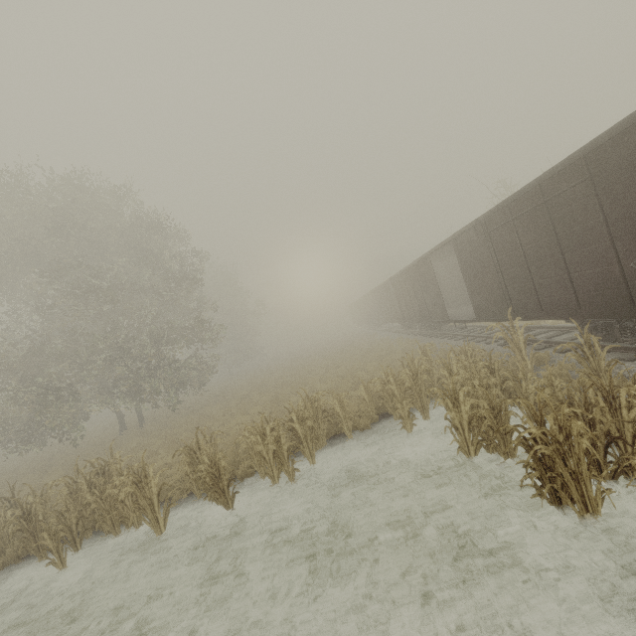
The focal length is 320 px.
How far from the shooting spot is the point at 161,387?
1780 cm

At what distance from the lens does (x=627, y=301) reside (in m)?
6.58

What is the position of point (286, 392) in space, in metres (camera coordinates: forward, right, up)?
(18.55, -1.83, -4.32)

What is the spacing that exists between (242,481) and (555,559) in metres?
7.37

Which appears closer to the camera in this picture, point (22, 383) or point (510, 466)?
point (510, 466)

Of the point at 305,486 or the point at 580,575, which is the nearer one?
the point at 580,575

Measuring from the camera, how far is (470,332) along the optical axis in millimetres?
17609

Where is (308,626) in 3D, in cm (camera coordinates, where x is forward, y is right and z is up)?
(450, -13, -436)

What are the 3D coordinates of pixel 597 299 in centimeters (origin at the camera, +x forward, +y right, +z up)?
(726, 638, 42)

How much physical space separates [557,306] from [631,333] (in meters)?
1.57

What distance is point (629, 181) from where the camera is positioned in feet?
19.2

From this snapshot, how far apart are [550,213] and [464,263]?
4.84 metres

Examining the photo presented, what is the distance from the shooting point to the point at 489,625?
3.80 metres

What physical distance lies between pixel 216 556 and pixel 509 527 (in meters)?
5.55

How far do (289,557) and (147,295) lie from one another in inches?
778

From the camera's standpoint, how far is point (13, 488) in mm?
9820

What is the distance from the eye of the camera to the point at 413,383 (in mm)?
9398

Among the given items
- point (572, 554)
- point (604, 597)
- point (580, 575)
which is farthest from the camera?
point (572, 554)

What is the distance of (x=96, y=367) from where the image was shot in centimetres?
1836

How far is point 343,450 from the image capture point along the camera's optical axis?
366 inches

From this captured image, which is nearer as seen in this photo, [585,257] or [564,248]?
[585,257]

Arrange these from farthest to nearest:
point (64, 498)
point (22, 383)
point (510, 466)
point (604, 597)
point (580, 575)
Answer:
point (22, 383), point (64, 498), point (510, 466), point (580, 575), point (604, 597)
